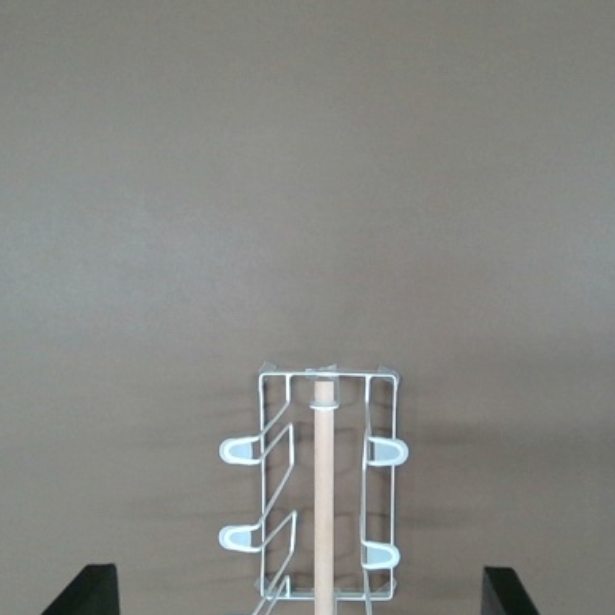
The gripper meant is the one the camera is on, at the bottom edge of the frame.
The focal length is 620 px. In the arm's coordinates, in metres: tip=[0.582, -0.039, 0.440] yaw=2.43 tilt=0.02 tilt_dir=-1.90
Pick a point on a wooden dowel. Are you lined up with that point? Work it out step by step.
Wooden dowel: pixel (324, 606)
Going straight down, the gripper lands at: (328, 435)
Offset right in the image ≈ -0.004 m
Offset up in the image ≈ -0.126 m
Image right, in the arm's axes = (cos(yaw), sin(yaw)) = (cos(2.43), sin(2.43)) = (-0.757, 0.653)
Image up, in the arm's axes = (-sin(yaw), cos(yaw)) = (-0.653, -0.757)
Move = offset right · image right + offset up · image up = -0.004 · (-0.757, 0.653) + (-0.126) · (-0.653, -0.757) = (0.085, 0.093) m
Target = tip + move = (0.582, -0.039) + (0.085, 0.093) = (0.667, 0.054) m
Distance to move = √(0.085² + 0.093²) = 0.126 m
Lined up (within 0.02 m)? 0.126 ≥ 0.02, so no
